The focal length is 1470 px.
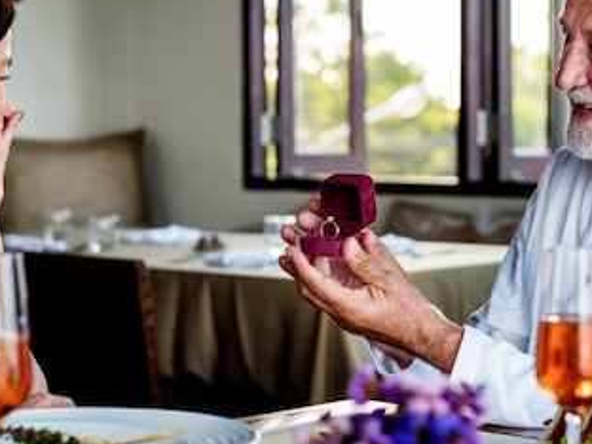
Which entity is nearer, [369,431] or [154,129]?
[369,431]

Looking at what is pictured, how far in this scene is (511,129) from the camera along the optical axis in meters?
6.22

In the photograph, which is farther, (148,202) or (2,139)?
(148,202)

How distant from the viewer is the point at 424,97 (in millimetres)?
6834

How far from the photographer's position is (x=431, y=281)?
4.06 metres

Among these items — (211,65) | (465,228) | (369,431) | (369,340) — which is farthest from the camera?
(211,65)

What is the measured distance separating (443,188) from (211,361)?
2493 mm

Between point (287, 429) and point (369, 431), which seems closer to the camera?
point (369, 431)

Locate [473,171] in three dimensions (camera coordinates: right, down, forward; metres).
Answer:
(0.75, -0.21, 6.21)

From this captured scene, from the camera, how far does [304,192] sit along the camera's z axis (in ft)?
22.4

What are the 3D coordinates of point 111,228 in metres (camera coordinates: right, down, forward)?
(-0.64, 0.02, 5.03)

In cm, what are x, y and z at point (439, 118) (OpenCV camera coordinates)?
(66, -48, 686)

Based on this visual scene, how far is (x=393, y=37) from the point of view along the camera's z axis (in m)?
6.76

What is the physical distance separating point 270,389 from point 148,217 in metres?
3.72

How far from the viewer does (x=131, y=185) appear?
288 inches

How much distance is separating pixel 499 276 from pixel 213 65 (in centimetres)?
502

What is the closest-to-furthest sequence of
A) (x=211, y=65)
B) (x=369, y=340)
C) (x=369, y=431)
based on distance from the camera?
(x=369, y=431), (x=369, y=340), (x=211, y=65)

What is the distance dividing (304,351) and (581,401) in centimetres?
252

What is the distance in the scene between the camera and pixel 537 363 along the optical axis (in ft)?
4.06

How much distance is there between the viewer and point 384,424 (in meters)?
0.97

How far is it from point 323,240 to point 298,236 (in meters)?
0.05

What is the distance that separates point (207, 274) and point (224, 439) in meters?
2.56

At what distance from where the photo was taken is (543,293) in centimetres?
123
